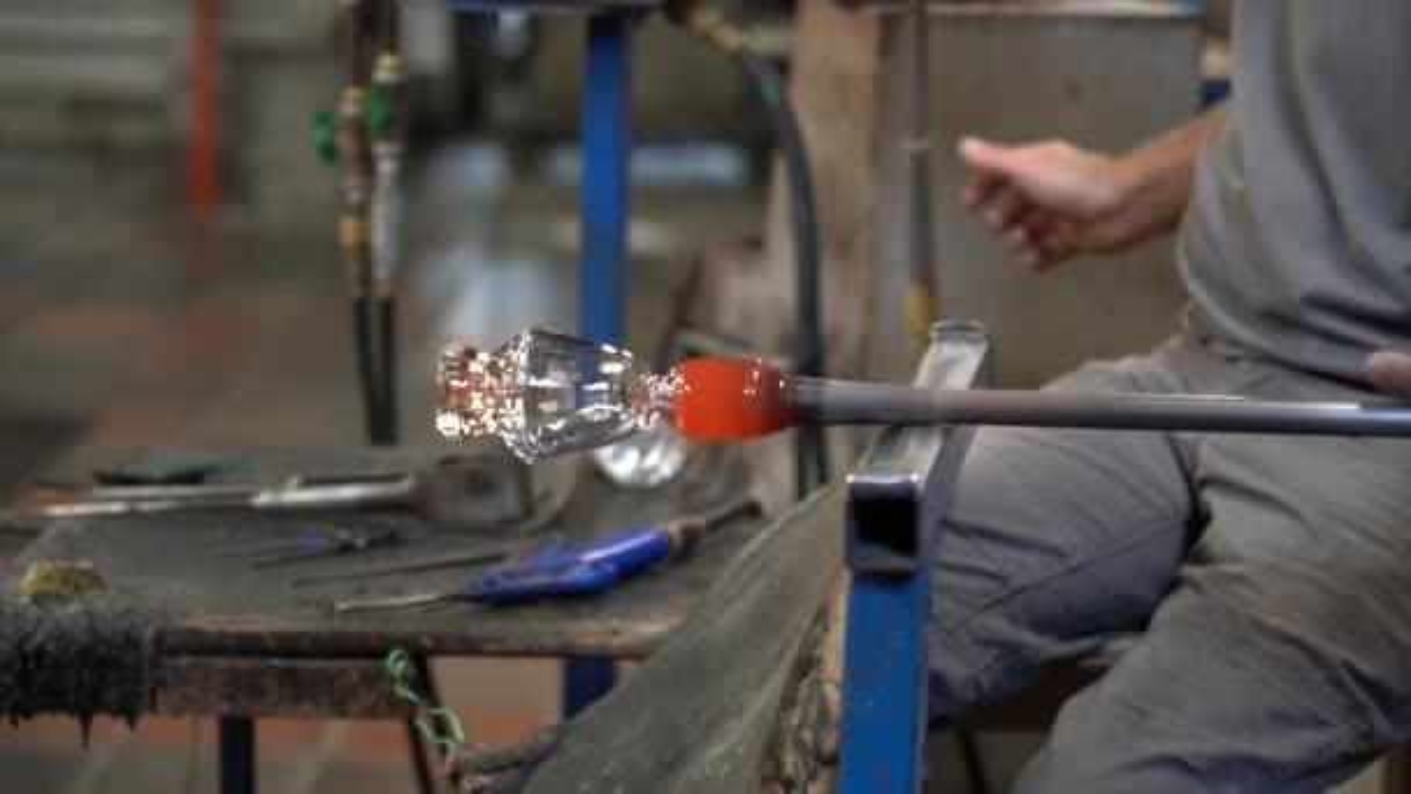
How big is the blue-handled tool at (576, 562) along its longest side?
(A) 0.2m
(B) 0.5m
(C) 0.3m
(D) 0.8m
C
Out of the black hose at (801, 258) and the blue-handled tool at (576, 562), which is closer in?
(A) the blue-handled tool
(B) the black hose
A
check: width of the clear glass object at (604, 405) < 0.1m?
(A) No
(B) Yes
B
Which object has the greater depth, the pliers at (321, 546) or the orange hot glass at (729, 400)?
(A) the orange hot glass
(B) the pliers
B
